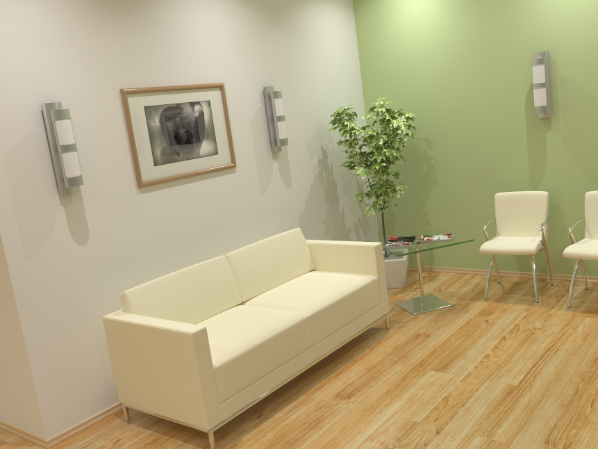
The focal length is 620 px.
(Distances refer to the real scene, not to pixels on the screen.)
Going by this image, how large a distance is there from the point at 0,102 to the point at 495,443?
342 centimetres

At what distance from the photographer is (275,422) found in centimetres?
385

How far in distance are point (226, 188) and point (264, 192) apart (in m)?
0.48

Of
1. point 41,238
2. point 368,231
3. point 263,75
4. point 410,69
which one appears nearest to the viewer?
point 41,238

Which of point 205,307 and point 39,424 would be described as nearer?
point 39,424

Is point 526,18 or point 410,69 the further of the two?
point 410,69

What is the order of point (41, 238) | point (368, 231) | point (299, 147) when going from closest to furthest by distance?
point (41, 238) → point (299, 147) → point (368, 231)

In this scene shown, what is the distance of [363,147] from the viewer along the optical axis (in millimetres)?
6711

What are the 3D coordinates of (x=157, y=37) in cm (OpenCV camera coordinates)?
(-104, -137, 456)

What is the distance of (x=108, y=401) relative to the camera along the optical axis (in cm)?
428

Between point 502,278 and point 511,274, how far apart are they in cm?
10

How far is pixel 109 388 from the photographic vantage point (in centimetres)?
429

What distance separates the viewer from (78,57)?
4.08m

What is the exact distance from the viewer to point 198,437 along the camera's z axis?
3.81 meters

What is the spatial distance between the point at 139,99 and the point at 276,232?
1785 mm

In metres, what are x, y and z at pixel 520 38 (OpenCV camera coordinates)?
(2.01, -1.69, 5.53)

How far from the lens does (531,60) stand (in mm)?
5395

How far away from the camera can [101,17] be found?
4201 millimetres

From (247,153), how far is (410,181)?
2.07m

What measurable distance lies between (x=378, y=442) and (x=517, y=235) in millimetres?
2966

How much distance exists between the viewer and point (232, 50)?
515 cm

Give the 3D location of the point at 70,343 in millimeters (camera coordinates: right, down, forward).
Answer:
(-1485, 770, 4060)

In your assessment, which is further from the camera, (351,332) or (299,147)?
(299,147)
